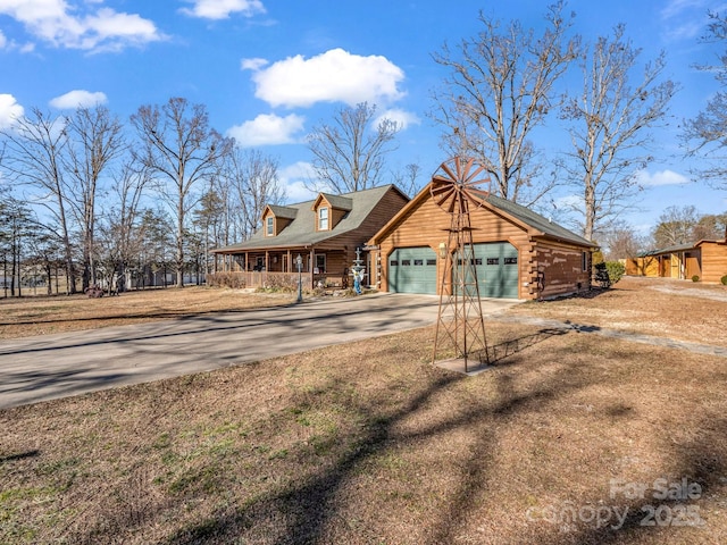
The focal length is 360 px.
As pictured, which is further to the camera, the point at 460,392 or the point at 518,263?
the point at 518,263

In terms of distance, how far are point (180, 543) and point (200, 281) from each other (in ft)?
155

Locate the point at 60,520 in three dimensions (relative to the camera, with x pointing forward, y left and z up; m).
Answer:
(2.63, 2.22, -1.82)

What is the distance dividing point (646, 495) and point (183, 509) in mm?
3702

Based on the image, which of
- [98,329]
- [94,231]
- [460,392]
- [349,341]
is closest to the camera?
[460,392]

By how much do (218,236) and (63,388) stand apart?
1673 inches

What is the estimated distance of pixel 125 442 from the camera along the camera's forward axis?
3.80m

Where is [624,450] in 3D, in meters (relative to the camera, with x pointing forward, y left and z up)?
(3.58, -2.60, -1.78)

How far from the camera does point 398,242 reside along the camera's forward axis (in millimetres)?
19516

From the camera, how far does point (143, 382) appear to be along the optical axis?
5.59 m

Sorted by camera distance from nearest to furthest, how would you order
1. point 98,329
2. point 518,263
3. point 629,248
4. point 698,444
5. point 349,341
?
point 698,444 < point 349,341 < point 98,329 < point 518,263 < point 629,248

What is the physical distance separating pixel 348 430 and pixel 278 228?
26112 mm

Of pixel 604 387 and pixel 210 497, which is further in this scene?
pixel 604 387

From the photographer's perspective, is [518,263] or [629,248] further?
[629,248]

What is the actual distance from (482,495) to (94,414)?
14.9 feet

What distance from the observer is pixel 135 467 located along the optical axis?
3.35 meters

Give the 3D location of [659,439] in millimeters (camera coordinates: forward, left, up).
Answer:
(3766, -3110, -1761)

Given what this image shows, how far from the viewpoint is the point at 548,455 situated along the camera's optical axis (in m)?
3.48

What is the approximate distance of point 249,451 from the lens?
3.61 metres

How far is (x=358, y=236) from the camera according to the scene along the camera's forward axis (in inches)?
918

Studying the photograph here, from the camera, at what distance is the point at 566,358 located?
6.64 m

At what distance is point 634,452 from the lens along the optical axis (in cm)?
353

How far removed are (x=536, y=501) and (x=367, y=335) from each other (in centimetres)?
629
